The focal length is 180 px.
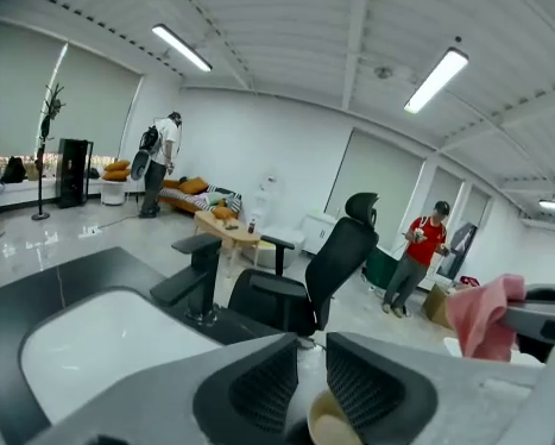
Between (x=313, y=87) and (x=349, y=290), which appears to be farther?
(x=313, y=87)

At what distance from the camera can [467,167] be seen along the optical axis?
2225 mm

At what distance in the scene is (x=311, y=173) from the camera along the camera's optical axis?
3.286 metres

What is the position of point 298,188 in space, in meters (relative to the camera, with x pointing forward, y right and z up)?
(3.367, 0.391, 0.644)

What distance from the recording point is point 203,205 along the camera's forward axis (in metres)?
3.171

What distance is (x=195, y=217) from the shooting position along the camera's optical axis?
221.3cm

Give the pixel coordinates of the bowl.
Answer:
(335,433)

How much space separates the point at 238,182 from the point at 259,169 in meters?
0.507

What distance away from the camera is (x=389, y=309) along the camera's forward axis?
6.273ft

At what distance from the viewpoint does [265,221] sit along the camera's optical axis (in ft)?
10.975

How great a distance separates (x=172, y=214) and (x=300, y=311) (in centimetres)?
325.1

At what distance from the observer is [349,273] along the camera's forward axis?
0.764 meters

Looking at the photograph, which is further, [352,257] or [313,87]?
[313,87]

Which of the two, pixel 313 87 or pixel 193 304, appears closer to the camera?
pixel 193 304

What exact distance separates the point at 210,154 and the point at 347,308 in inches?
150.35

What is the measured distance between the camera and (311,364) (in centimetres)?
29.7

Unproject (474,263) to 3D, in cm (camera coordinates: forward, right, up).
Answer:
(240.9, 423.2, -78.3)

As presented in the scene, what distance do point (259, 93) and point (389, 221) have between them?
3.667 m
